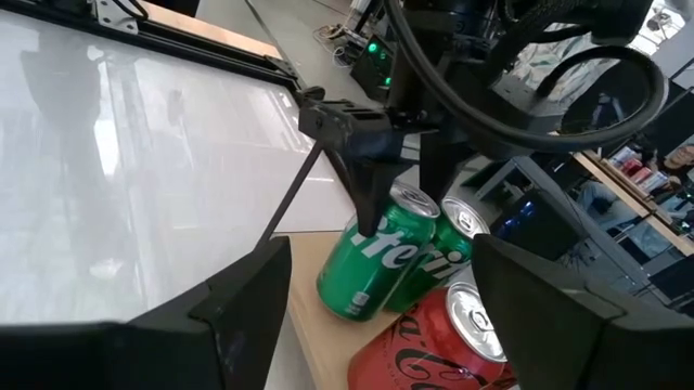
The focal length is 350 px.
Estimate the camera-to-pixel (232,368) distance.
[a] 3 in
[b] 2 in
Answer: a
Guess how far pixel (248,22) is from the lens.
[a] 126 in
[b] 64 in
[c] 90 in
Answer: a
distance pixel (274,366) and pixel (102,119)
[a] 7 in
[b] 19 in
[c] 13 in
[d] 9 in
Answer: c
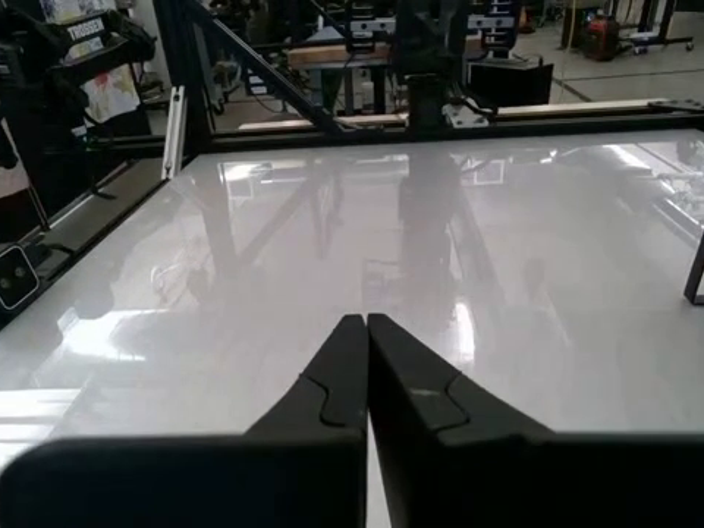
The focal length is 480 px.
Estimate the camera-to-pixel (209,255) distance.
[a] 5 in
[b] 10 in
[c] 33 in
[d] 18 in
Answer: d
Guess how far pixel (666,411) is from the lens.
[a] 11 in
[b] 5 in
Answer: a
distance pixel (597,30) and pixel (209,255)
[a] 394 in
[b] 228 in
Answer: b
